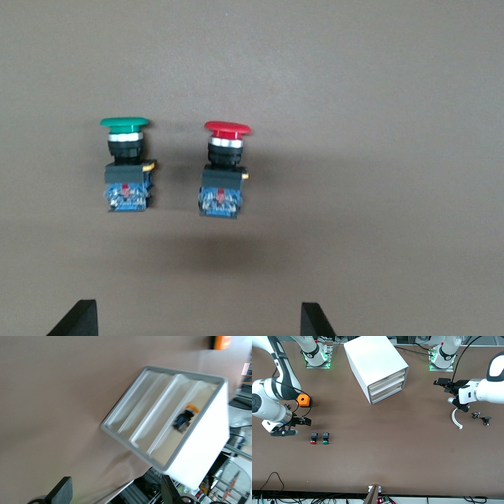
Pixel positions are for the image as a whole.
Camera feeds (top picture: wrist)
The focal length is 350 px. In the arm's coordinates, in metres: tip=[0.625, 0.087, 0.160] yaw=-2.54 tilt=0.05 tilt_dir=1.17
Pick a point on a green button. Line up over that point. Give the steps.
Green button: pixel (126, 163)
Where the gripper would land: (219, 224)
Offset right in the image ≈ -0.076 m
Offset up in the image ≈ 0.059 m
Image right, in the arm's axes = (cos(yaw), sin(yaw)) = (cos(-2.54), sin(-2.54)) = (-0.824, -0.566)
Image up, in the arm's axes = (-sin(yaw), cos(yaw)) = (0.566, -0.824)
Move = offset right × image right + offset up × image up = -0.076 × (-0.824, -0.566) + 0.059 × (0.566, -0.824) = (0.096, -0.006) m
Goal = tip + move = (0.625, 0.087) + (0.096, -0.006) = (0.721, 0.081) m
Distance to move = √(0.096² + (-0.006)²) = 0.096 m
Lined up before moving (within 0.02 m)? 0.096 ≥ 0.02, so no
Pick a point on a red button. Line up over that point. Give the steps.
Red button: pixel (225, 168)
Where the gripper would land: (219, 224)
Offset right in the image ≈ 0.007 m
Offset up in the image ≈ 0.054 m
Image right, in the arm's axes = (cos(yaw), sin(yaw)) = (cos(-2.54), sin(-2.54)) = (-0.824, -0.566)
Image up, in the arm's axes = (-sin(yaw), cos(yaw)) = (0.566, -0.824)
Move = offset right × image right + offset up × image up = 0.007 × (-0.824, -0.566) + 0.054 × (0.566, -0.824) = (0.025, -0.048) m
Goal = tip + move = (0.625, 0.087) + (0.025, -0.048) = (0.650, 0.039) m
Distance to move = √(0.025² + (-0.048)²) = 0.054 m
Lined up before moving (within 0.02 m)? 0.054 ≥ 0.02, so no
